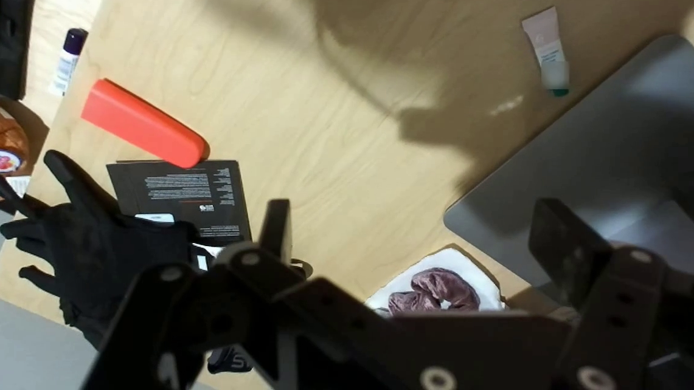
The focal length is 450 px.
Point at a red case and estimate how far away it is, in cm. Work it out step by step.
Position in the image: (146, 123)
Edges: (136, 146), (157, 108)
Size in pixels = √((157 − 136)² + (146 − 108)²) = 43 px
Physical size ≈ 4.1 cm
Depth = focal length × physical size ÷ size in pixels = 450 × 4.1 ÷ 43 = 42.9 cm
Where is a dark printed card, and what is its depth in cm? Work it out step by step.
Position in the image: (182, 189)
Edges: (119, 202), (246, 202)
Size in pixels = 246 − 119 = 127 px
Physical size ≈ 12.7 cm
Depth = focal length × physical size ÷ size in pixels = 450 × 12.7 ÷ 127 = 45.0 cm
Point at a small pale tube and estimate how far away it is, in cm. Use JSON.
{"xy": [547, 44], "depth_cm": 34.4}
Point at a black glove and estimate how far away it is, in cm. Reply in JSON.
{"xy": [114, 250], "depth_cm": 46.1}
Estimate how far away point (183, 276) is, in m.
0.106
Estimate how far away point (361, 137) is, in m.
0.406
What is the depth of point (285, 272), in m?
0.110
